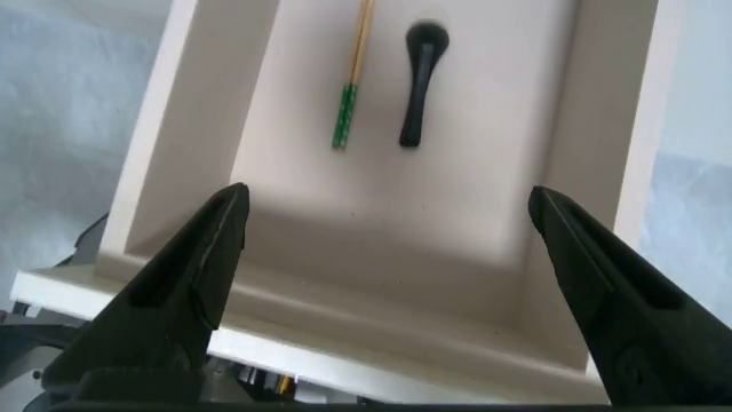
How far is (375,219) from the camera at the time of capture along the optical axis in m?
0.415

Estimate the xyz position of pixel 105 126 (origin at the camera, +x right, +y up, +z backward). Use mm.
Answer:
(-598, 182, -854)

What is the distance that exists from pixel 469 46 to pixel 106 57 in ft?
2.803

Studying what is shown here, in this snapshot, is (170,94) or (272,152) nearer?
(170,94)

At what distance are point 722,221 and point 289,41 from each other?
0.918 m

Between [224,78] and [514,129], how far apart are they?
12.27 inches

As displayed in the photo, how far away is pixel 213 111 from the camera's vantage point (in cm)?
34.8

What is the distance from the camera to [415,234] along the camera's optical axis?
411 millimetres

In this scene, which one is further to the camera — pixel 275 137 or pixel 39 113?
pixel 39 113

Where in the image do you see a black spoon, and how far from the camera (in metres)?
[418, 85], 0.418 metres

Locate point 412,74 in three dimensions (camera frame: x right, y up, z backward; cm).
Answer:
(5.6, 15.3, -43.5)

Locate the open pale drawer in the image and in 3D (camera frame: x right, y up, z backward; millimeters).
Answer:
(480, 196), at (130, 10, -415)

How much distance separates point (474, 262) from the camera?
401mm

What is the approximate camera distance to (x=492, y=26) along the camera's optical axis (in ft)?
1.374

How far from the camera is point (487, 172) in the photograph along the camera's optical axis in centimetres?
41.9

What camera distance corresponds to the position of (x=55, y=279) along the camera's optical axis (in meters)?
0.241

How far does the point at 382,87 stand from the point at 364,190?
123 millimetres

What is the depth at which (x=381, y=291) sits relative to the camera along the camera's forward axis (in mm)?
400

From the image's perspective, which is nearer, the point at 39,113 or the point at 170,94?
the point at 170,94
